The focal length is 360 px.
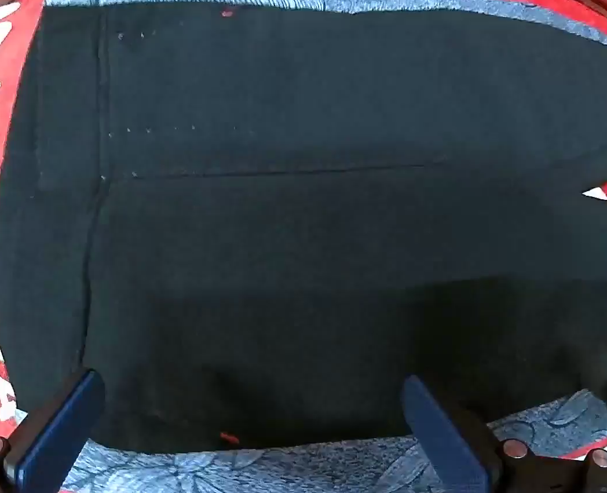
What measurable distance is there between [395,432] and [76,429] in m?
0.147

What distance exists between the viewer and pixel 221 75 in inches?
8.02

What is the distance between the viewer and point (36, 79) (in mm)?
198

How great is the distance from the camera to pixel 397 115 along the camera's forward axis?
20.1cm

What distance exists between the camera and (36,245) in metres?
0.175

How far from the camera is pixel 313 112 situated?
201 mm

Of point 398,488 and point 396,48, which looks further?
point 396,48

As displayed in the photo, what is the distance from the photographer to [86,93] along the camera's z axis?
0.194 m

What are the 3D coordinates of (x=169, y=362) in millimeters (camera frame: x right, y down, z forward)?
(-67, 59, 165)

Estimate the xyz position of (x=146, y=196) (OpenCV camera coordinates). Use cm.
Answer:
(-8.7, -2.9, 18.6)

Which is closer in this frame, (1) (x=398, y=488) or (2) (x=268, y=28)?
(1) (x=398, y=488)

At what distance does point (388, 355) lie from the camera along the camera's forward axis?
0.170 meters

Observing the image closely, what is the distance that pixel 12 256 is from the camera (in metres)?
0.173

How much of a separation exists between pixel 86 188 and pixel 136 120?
5.2 cm

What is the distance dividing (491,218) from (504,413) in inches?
4.35

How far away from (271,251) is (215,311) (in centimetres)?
4.1

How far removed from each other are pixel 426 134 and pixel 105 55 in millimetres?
222

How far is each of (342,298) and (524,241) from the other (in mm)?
119

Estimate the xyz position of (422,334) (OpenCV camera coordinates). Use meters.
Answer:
(0.062, 0.044, 0.173)

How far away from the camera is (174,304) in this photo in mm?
171
